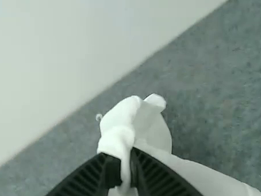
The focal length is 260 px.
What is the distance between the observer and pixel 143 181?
10.6 cm

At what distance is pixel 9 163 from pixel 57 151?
0.085 metres

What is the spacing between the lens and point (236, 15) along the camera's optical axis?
50.1 centimetres

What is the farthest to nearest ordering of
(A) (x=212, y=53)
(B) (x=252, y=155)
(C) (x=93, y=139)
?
(A) (x=212, y=53), (C) (x=93, y=139), (B) (x=252, y=155)

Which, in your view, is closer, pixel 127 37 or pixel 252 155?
pixel 252 155

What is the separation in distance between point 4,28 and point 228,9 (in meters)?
0.406

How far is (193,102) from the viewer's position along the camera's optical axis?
1.345 ft

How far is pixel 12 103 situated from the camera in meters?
0.410

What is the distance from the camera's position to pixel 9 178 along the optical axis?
0.413 m

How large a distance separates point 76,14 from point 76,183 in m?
0.336

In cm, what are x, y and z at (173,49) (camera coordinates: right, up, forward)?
(8.2, 9.2, 49.3)

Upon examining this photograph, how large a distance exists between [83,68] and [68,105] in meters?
0.075

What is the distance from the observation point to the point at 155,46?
509mm

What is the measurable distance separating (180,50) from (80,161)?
266 millimetres

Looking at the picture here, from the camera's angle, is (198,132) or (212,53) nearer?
(198,132)

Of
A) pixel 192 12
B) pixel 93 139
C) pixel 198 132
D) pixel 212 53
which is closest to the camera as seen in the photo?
pixel 198 132

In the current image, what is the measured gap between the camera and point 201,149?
0.360 metres

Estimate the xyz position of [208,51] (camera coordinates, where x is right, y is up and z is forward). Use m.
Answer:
(0.140, 0.083, 0.466)

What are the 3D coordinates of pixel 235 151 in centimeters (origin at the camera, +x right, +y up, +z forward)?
(14.2, -7.3, 34.7)

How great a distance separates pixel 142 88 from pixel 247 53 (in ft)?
0.614

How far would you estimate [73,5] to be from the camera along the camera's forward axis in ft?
1.255

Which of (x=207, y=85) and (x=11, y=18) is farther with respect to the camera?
(x=207, y=85)

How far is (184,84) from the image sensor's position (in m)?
0.437
